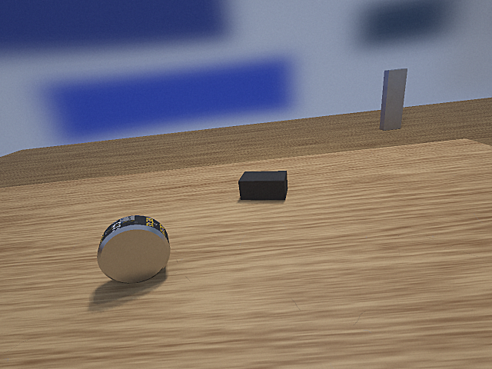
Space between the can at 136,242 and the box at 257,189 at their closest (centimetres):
20.0 cm
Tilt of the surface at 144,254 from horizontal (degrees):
90°
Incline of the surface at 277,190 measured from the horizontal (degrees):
90°
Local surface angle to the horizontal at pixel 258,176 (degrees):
0°
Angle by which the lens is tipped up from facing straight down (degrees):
68°
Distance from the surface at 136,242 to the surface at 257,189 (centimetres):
26.3 cm
